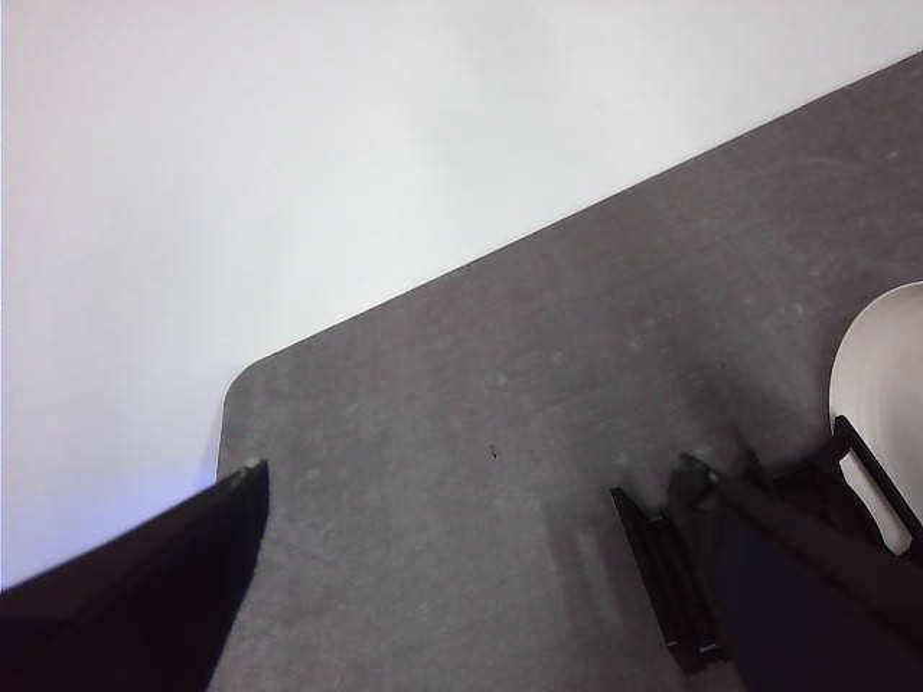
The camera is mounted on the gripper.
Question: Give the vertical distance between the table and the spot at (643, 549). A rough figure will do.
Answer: 7 cm

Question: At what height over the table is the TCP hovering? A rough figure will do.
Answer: 44 cm

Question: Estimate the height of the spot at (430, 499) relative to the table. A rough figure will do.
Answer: 0 cm

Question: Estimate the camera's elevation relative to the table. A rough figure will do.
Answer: 55 cm

